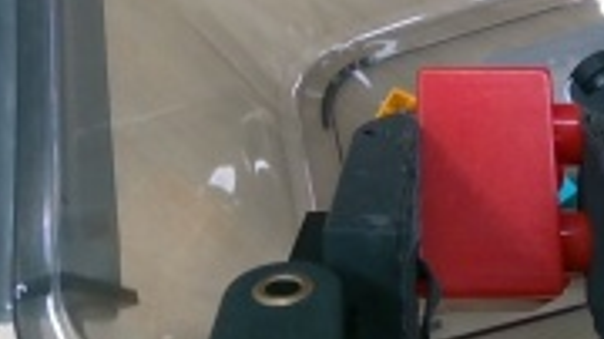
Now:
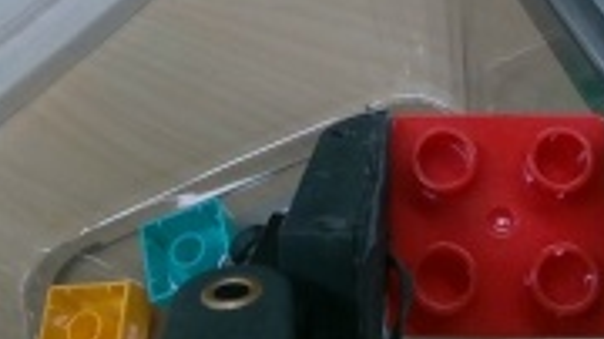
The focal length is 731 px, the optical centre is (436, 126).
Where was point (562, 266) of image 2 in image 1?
moved
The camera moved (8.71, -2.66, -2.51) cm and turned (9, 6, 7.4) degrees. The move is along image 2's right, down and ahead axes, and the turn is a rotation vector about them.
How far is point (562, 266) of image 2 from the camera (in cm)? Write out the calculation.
Match in image 1: it moved, so can't triangulate
Estimated depth ≈ 9.7 cm
